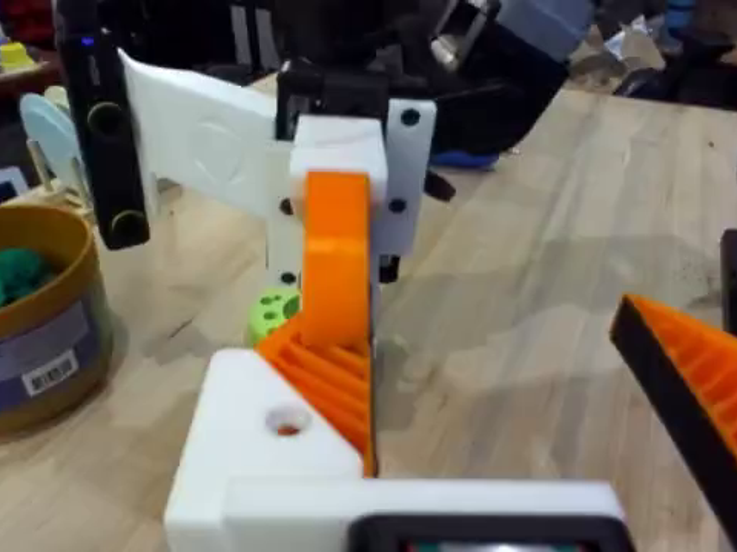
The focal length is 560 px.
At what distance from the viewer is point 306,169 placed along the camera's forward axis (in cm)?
17.5

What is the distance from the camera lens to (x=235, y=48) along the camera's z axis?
105.81 inches

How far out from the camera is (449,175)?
0.657 metres

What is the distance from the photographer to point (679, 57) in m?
1.586

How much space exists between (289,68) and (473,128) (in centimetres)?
11.2

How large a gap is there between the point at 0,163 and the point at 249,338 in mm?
1389

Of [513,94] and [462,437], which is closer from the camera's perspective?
[513,94]

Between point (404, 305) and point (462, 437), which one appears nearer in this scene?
point (462, 437)

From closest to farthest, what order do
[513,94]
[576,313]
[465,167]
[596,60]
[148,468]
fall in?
[513,94] < [148,468] < [576,313] < [465,167] < [596,60]

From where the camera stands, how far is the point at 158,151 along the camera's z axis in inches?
11.22

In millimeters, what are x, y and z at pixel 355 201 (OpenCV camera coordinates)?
(-4, -22, 166)

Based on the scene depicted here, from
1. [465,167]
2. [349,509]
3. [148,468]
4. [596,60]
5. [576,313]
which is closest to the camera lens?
[349,509]

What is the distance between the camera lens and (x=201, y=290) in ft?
1.560

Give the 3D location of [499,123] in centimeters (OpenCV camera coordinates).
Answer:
(7.0, -8.2, 30.1)

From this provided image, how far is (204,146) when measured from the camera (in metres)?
0.269

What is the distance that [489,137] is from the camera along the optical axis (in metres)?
0.303

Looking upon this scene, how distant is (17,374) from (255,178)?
0.644ft

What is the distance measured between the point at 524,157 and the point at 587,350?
347mm

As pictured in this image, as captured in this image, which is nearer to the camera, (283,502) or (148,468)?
(283,502)

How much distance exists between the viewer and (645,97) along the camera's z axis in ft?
5.141

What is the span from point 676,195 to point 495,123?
0.406m

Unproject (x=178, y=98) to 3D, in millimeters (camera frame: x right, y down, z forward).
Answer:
(-90, -84, 264)

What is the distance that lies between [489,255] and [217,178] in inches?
12.06
